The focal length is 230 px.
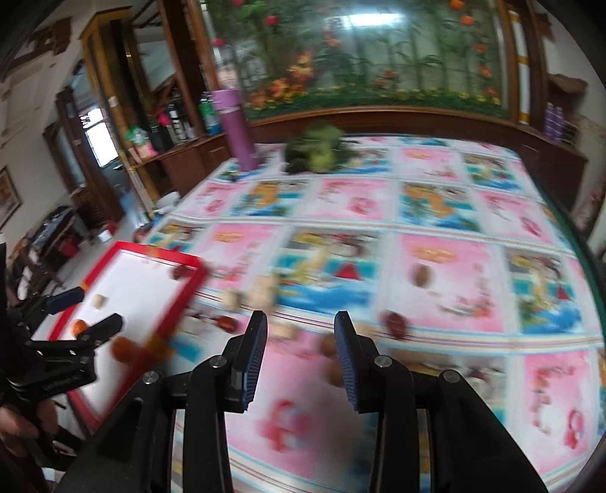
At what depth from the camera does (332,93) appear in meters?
1.076

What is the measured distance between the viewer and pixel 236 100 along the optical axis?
43.1cm

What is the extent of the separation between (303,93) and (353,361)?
1.416m

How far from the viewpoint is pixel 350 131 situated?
111.5 centimetres

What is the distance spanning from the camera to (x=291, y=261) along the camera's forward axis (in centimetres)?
28.1

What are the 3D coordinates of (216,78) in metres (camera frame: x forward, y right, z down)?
(1.092, -0.532, -1.128)

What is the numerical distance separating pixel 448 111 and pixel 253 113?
1.147 metres

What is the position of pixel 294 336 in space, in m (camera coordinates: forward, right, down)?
(0.207, -0.005, 0.074)

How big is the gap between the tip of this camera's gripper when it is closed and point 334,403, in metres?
0.086

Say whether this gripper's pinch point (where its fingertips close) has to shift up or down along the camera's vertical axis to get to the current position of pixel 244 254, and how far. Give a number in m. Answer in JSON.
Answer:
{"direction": "up", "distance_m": 0.040}

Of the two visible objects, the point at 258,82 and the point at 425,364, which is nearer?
the point at 425,364

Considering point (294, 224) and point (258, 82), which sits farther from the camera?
point (258, 82)

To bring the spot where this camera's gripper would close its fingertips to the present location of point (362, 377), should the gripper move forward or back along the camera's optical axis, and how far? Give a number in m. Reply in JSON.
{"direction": "back", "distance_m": 0.056}

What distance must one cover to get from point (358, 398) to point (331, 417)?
0.110 m

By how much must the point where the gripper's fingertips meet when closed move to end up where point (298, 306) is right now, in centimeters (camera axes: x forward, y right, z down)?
(10.2, -0.3, 1.4)

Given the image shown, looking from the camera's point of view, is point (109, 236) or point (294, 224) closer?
point (294, 224)

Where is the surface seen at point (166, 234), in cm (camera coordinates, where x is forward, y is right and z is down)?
(39.5, -25.7, -4.2)

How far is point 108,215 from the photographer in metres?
2.663

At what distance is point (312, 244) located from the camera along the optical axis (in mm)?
295

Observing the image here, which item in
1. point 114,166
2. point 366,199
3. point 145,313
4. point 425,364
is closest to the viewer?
point 425,364

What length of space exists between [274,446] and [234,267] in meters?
0.218

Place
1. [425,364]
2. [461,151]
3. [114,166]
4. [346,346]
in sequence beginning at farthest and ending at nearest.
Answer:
[114,166], [461,151], [425,364], [346,346]

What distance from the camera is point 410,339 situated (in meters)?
0.179

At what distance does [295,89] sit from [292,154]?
1016mm

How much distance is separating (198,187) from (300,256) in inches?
14.87

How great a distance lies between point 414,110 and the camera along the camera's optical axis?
914 millimetres

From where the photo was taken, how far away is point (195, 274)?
0.876 feet
